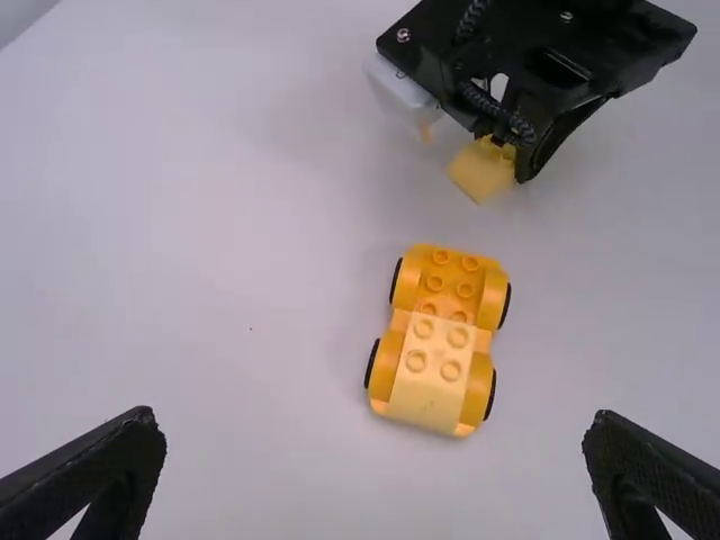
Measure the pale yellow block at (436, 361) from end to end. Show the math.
Physical span ≈ 4.9 cm
Edge pixels: (419, 424), (448, 320)
Span in the image = √((448 - 419)² + (424 - 320)²) = 108 px
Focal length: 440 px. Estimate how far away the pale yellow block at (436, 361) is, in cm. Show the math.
Depth = focal length · physical span / span in the image = 440 · 4.9 / 108 = 20.0 cm
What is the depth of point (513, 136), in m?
0.196
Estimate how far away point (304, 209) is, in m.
0.280
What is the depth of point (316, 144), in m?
0.302
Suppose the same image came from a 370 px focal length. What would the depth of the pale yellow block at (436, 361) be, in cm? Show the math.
Depth = focal length · physical span / span in the image = 370 · 4.9 / 108 = 16.8 cm
